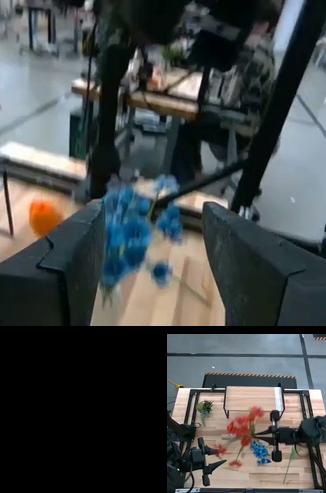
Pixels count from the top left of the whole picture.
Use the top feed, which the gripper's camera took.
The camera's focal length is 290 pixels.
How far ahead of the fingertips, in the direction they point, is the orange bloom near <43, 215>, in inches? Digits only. 6.6
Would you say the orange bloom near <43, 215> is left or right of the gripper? left
